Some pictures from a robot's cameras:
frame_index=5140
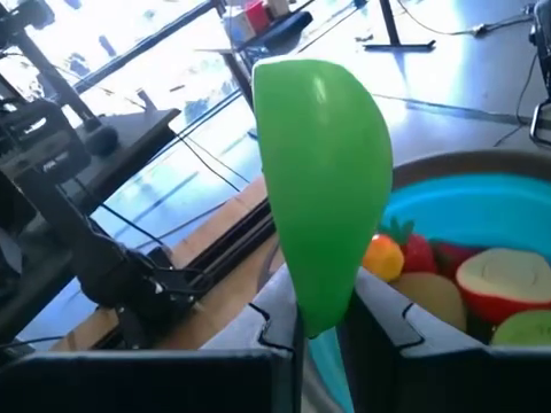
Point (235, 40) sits 222 centimeters from the camera.
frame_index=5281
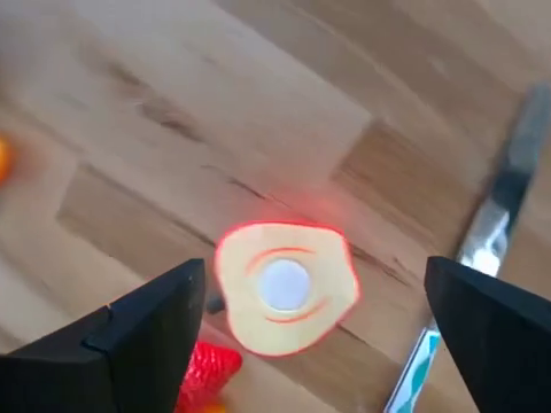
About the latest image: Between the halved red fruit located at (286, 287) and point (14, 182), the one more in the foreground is the halved red fruit located at (286, 287).
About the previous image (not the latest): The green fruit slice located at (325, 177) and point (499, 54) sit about 284 centimeters from each other.
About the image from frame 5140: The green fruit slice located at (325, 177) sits 6 centimeters from the camera.
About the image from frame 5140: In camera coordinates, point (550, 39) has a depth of 143 centimeters.
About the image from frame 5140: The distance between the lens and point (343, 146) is 6 centimeters.
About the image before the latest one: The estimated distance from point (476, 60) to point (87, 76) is 302 centimeters.
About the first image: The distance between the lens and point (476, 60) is 239 centimeters.
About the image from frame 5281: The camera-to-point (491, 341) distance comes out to 8 centimeters.
